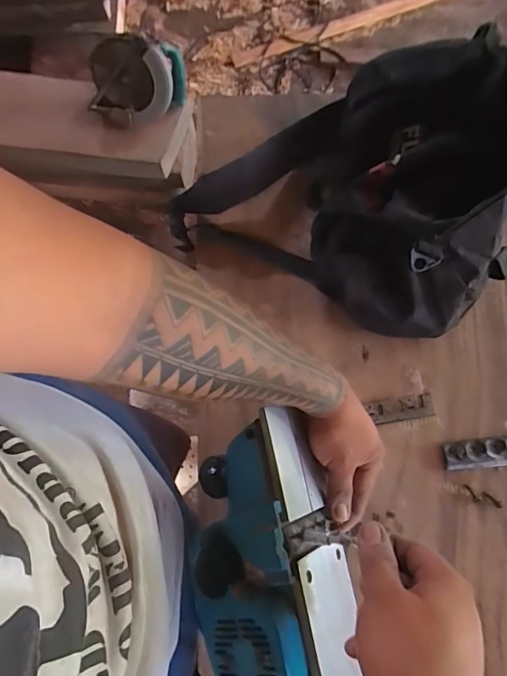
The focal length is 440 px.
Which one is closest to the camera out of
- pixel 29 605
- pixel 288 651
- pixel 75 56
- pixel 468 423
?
pixel 29 605

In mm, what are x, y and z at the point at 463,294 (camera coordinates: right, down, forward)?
(248, -51, 521)

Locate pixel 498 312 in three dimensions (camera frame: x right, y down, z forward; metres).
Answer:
(0.324, -0.033, 0.581)

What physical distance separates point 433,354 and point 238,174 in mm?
345

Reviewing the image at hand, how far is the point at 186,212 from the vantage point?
609 mm

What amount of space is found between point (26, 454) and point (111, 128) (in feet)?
3.613

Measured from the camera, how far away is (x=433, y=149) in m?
0.545

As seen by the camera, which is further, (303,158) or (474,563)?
(303,158)

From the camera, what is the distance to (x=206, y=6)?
154.4cm

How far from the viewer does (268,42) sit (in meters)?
1.543

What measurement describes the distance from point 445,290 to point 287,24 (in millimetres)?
1459

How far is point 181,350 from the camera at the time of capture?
30.9 centimetres

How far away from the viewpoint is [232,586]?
37.0cm

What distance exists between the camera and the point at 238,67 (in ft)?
4.927

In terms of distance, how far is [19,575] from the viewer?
0.625ft

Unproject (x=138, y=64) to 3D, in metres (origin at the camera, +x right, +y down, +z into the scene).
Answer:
(-0.263, -0.625, 1.063)

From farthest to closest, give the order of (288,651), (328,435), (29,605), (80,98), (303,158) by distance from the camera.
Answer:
(80,98) → (303,158) → (328,435) → (288,651) → (29,605)

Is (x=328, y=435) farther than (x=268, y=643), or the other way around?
(x=328, y=435)

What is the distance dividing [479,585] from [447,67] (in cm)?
61.9

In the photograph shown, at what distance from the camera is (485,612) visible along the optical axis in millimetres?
493

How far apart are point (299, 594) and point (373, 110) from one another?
560mm

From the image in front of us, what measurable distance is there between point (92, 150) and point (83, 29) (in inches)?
19.16

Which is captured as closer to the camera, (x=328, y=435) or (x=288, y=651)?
(x=288, y=651)
